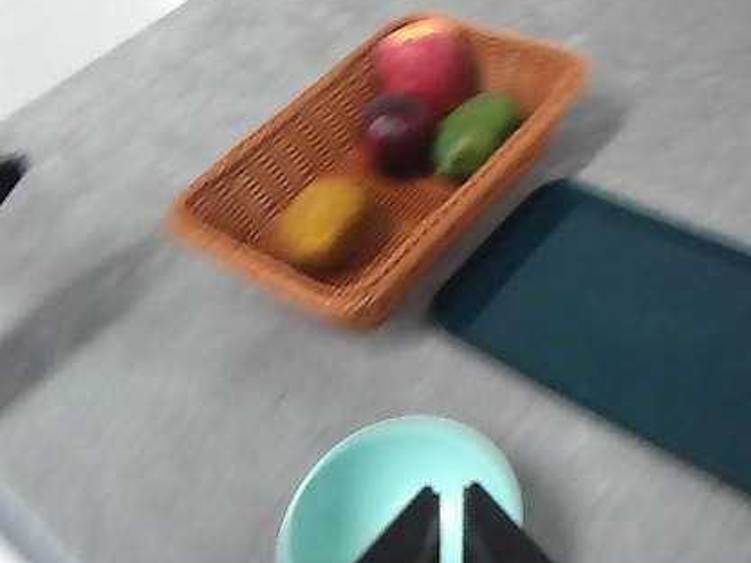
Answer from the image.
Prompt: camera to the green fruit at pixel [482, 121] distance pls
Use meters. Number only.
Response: 0.585

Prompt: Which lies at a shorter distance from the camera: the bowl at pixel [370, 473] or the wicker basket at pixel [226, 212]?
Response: bowl

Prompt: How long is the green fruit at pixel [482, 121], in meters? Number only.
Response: 0.076

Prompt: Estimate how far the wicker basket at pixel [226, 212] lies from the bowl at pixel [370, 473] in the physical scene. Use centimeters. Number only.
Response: 25.7

